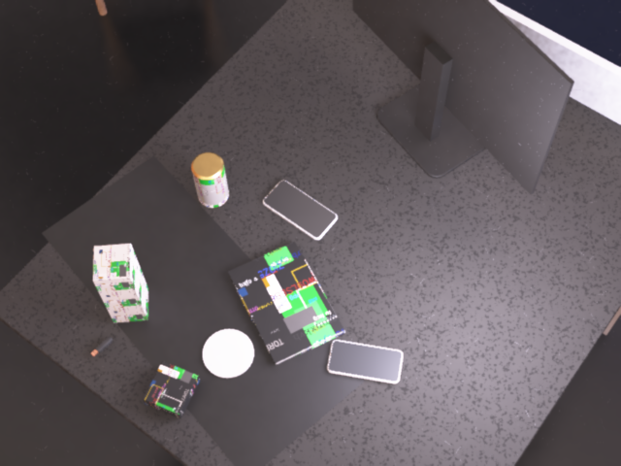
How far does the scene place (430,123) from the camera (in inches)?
81.76

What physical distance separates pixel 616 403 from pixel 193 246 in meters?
1.430

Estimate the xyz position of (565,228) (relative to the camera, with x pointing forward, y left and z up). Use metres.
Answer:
(2.032, -0.532, 0.009)

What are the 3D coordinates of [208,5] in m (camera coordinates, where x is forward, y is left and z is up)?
(3.507, 0.369, 0.821)

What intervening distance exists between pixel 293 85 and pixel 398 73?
0.795ft

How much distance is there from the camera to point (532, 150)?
1834mm

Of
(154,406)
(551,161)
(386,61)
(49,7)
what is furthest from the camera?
(49,7)

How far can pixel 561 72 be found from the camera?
162.1 cm

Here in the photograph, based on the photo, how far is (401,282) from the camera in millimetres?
1979

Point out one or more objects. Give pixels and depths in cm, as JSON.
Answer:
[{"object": "can", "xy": [210, 180], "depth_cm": 196.6}]

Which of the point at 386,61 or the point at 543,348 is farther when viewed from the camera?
the point at 386,61

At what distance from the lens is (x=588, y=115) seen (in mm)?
2166

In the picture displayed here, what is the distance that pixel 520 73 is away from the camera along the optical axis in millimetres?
1723

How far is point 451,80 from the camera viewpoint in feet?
6.396

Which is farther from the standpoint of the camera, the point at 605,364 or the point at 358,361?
the point at 605,364

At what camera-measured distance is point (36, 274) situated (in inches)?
78.77

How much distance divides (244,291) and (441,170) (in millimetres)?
504

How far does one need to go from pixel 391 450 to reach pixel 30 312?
77.1 cm
